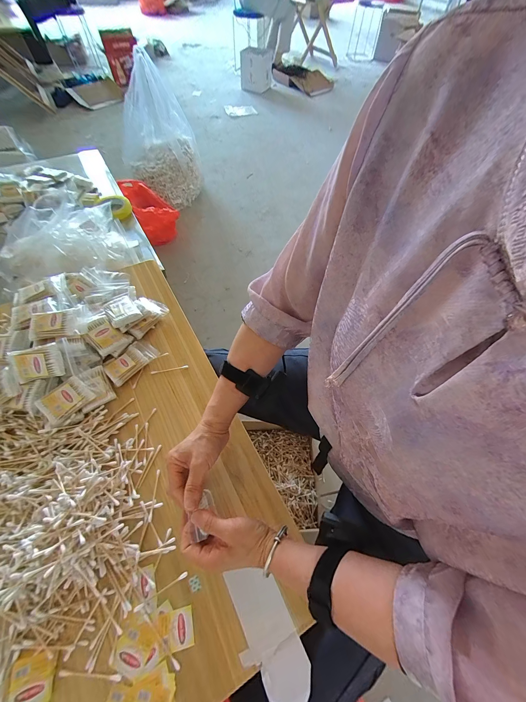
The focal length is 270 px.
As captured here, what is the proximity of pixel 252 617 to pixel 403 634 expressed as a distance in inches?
8.56

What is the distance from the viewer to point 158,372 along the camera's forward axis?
52.6 cm

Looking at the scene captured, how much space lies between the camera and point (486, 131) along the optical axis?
0.460 ft

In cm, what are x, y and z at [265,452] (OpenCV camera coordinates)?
(0.8, 34.5, 90.7)

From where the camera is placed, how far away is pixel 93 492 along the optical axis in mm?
388

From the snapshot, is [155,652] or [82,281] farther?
[82,281]

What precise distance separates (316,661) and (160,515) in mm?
274

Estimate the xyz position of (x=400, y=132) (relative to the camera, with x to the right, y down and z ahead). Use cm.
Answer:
(9.2, -14.6, 17.9)

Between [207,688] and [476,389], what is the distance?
45.9cm

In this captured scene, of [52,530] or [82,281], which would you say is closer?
[52,530]

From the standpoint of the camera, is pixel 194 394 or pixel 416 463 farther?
pixel 194 394

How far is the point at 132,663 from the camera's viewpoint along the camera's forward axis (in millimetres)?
327

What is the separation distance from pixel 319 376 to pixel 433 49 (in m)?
0.264

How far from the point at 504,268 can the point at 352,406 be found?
0.497ft

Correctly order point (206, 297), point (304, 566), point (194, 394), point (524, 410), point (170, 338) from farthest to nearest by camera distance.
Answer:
point (206, 297), point (170, 338), point (194, 394), point (304, 566), point (524, 410)

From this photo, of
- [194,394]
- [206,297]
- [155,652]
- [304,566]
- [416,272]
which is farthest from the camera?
[206,297]

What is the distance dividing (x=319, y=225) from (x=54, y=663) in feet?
1.905

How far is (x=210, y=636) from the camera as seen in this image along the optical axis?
1.127 ft

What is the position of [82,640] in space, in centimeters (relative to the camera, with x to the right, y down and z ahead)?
(-22.5, 36.1, 33.3)

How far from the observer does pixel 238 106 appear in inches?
80.42

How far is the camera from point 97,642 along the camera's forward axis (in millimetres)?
334

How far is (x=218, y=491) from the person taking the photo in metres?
0.427

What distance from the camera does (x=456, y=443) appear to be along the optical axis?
16.2 cm
